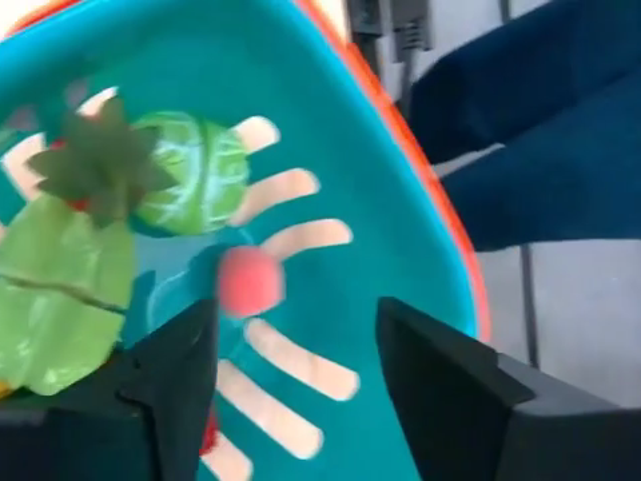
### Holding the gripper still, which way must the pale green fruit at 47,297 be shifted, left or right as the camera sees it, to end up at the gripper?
Right.

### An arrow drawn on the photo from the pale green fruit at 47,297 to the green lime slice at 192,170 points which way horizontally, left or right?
Right.

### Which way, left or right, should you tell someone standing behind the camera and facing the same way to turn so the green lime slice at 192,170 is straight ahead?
Left.

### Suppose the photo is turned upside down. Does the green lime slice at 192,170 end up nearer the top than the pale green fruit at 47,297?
No.

